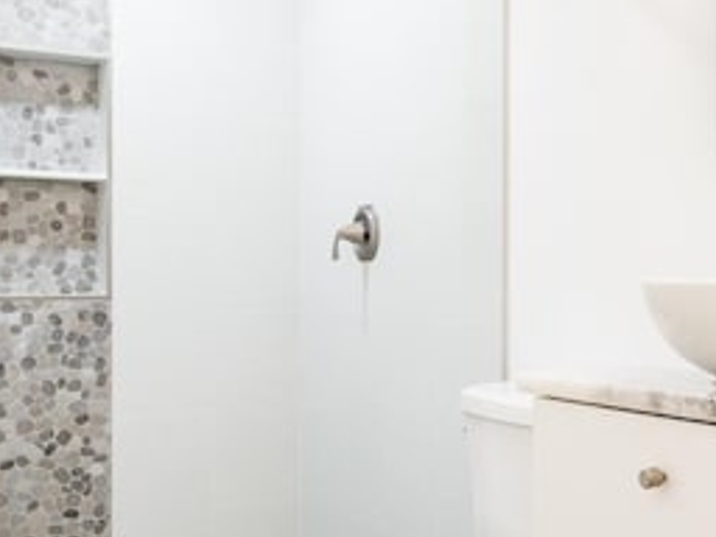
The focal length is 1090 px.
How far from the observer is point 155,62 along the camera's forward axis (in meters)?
3.29

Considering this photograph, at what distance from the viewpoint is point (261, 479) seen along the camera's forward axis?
11.3 ft

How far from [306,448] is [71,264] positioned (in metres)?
0.88

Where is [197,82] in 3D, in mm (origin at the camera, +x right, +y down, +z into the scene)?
(-461, -552, 3354)

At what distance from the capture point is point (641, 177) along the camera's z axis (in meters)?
2.03

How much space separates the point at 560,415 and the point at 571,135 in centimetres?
91

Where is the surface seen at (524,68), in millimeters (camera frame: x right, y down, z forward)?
(375, -451, 2424)

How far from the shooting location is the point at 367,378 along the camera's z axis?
309 cm

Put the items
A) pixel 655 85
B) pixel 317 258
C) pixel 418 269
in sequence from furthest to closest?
pixel 317 258 > pixel 418 269 > pixel 655 85

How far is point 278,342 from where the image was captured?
11.4ft

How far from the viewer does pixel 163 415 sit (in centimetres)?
333

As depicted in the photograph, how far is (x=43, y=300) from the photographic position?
3.17 metres

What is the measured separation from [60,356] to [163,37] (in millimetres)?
953

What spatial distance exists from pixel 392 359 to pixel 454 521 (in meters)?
0.50

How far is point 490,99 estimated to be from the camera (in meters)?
2.54

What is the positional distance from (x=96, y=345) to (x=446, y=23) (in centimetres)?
135

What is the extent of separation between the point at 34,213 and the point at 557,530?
2.10 m

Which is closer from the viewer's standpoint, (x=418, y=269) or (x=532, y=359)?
(x=532, y=359)

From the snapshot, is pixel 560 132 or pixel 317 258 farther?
pixel 317 258

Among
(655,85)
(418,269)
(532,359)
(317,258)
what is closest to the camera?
(655,85)

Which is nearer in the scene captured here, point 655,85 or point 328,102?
point 655,85

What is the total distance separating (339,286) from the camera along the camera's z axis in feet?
10.6

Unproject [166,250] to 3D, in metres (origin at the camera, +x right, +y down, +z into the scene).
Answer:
(-0.54, -0.05, 3.31)
